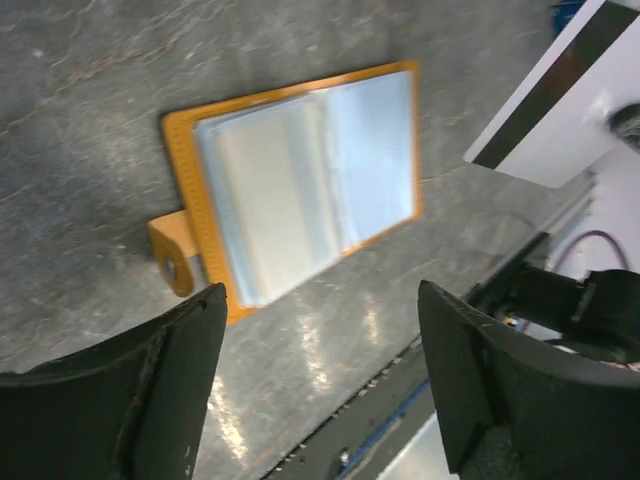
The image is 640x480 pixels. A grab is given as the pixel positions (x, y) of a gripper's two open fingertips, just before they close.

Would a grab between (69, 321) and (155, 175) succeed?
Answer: No

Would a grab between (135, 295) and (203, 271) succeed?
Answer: Yes

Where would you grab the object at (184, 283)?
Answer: [[133, 272], [194, 251]]

